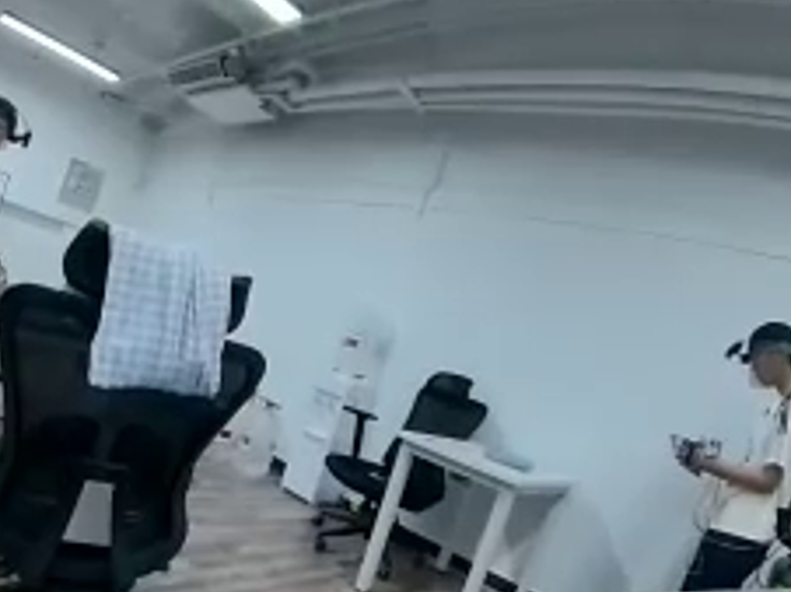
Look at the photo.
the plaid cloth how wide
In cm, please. 19.0 centimeters
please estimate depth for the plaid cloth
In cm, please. 76.2 centimeters
